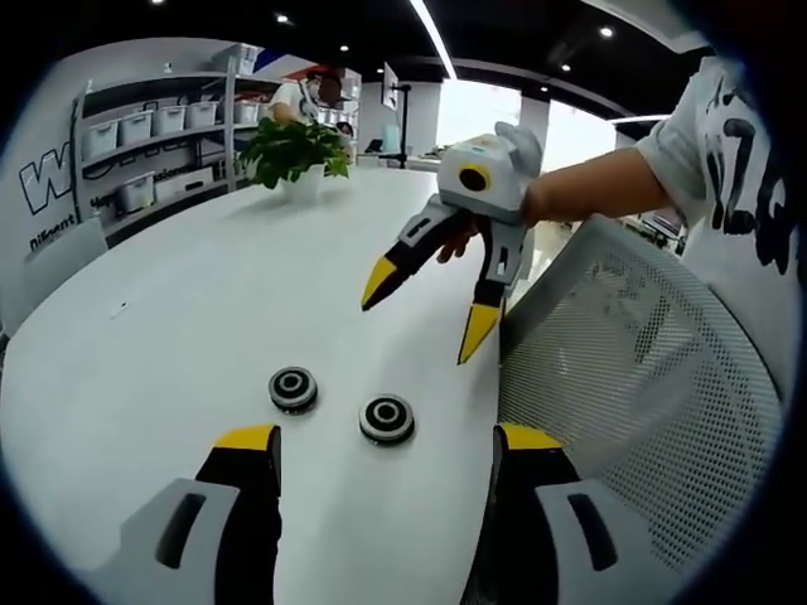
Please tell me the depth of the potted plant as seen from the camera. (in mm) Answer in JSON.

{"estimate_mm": 663}

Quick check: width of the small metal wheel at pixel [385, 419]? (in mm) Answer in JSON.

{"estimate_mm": 41}

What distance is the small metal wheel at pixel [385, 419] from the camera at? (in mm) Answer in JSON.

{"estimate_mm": 188}

